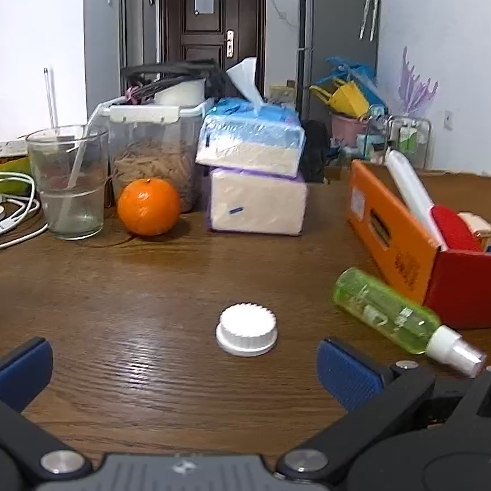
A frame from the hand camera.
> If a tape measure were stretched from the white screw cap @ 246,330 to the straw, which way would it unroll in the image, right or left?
left
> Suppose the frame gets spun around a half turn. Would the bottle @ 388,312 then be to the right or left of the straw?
left
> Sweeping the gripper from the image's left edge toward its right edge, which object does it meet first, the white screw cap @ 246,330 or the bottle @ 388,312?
the white screw cap
